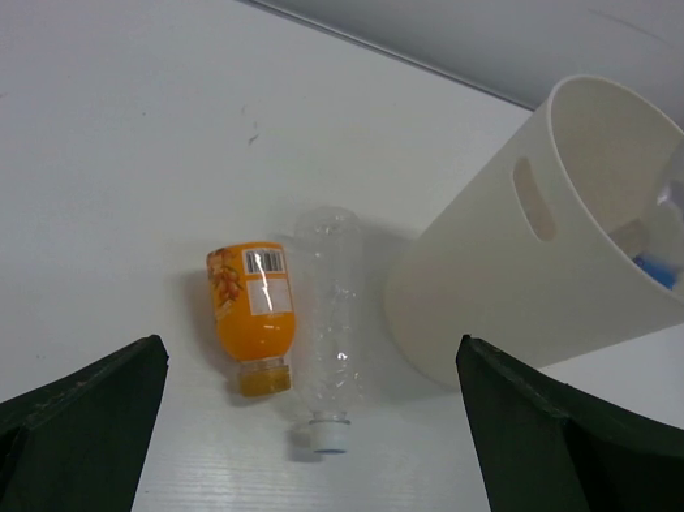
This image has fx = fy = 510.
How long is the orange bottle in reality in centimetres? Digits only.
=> 11.5
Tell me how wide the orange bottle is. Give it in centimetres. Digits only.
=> 5.8
